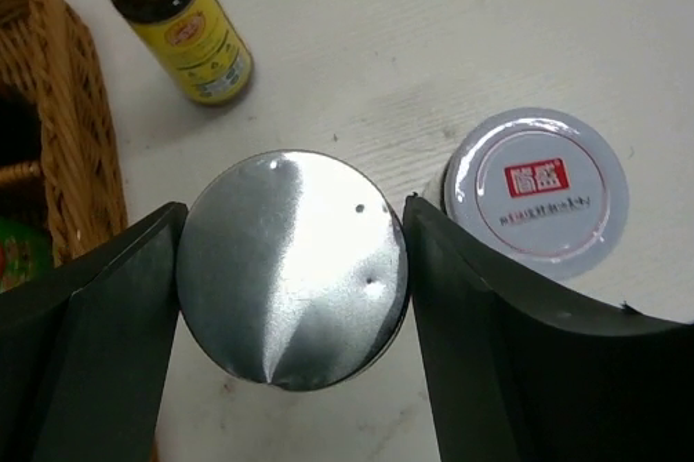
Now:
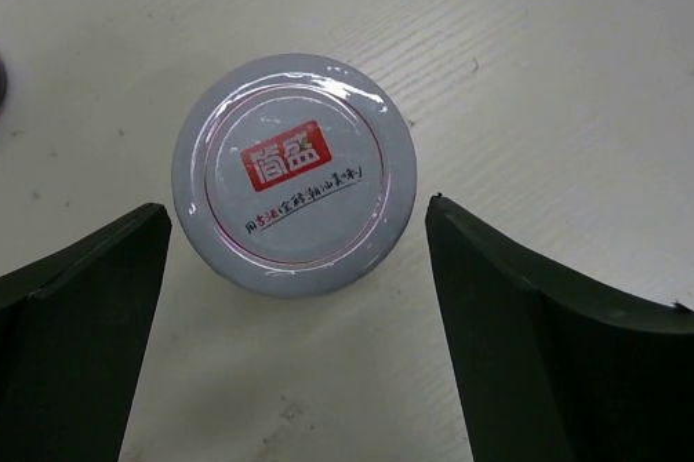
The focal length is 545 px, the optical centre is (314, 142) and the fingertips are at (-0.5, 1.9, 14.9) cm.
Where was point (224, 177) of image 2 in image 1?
[489, 181]
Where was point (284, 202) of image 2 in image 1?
[530, 209]
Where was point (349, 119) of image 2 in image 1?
[585, 162]
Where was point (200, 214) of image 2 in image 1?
[467, 202]
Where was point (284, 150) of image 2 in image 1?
[535, 174]
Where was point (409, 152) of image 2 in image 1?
[625, 194]
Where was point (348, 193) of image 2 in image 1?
[577, 214]
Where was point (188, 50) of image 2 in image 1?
[400, 86]
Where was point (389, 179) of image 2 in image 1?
[608, 211]
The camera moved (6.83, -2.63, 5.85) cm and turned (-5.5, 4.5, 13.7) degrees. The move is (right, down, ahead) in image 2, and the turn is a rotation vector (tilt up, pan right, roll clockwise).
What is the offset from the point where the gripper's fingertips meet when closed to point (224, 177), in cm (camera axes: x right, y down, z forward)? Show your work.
Same point in image 1: (489, 181)
Lens distortion: small
With the camera's turn undone = (489, 181) rotated by (5.5, -4.5, -13.7) degrees = (441, 92)
Parallax in x = 441 - 224 = 217 px
Pixels from centre = 441 - 314 = 127 px
Depth = (focal length · move right - pixels from centre · move ahead) / parallax = (545 · 6.83 - 127 · 5.85) / 217 = (3722.35 - 742.95) / 217 = 2979.4 / 217 = 13.7 cm
Right of the camera = (x - centre x) · depth / focal length = (224 - 314) · 13.7 / 545 = -2.3 cm
Down from the camera = (y - centre y) · depth / focal length = (177 - 142) · 13.7 / 545 = 0.9 cm
From the fingertips = (right, down, depth) - fingertips = (-2.3, 0.9, 13.7) - (-0.5, 1.9, 14.9) = (-1.8, -1.0, -1.2) cm
Between the fingers? maybe
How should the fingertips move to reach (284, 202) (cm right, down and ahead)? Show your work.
Same point in image 1: (530, 209)
Lens distortion: small
With the camera's turn undone = (530, 209) rotated by (5.5, -4.5, -13.7) degrees = (485, 109)
Parallax in x = 485 - 284 = 201 px
Pixels from centre = 485 - 314 = 171 px
Depth = (focal length · move right - pixels from centre · move ahead) / parallax = (545 · 6.83 - 171 · 5.85) / 201 = (3722.35 - 1000.35) / 201 = 2722 / 201 = 13.5 cm
Right of the camera = (x - centre x) · depth / focal length = (284 - 314) · 13.5 / 545 = -0.7 cm
Down from the camera = (y - centre y) · depth / focal length = (202 - 142) · 13.5 / 545 = 1.5 cm
From the fingertips = (right, down, depth) - fingertips = (-0.7, 1.5, 13.5) - (-0.5, 1.9, 14.9) = (-0.2, -0.4, -1.4) cm
Between the fingers? maybe
